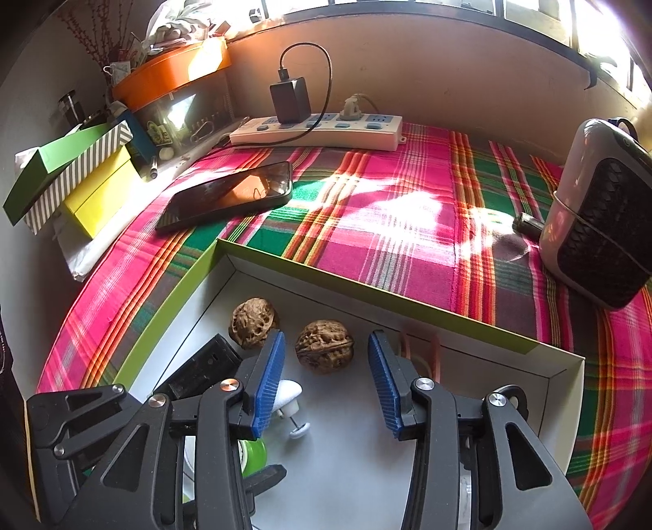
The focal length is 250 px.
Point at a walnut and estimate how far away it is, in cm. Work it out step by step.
Pixel: (324, 345)
Opposite edges: (297, 356), (350, 336)
Size in the image = sqrt((350 - 297)**2 + (356 - 336)**2) = 57 px
Physical size ~ 2.8 cm
Depth = focal length * physical size / size in the image = 250 * 2.8 / 57 = 12.3 cm
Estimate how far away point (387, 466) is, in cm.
9.5
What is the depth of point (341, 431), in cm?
11.0
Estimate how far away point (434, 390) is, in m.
0.07
